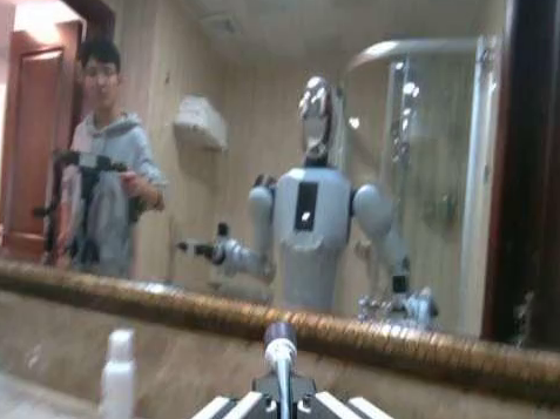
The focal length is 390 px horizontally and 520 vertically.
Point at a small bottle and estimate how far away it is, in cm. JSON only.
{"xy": [116, 385], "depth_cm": 48.9}
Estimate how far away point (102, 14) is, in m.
2.37
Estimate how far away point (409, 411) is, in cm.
51.1
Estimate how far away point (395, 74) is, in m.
2.20
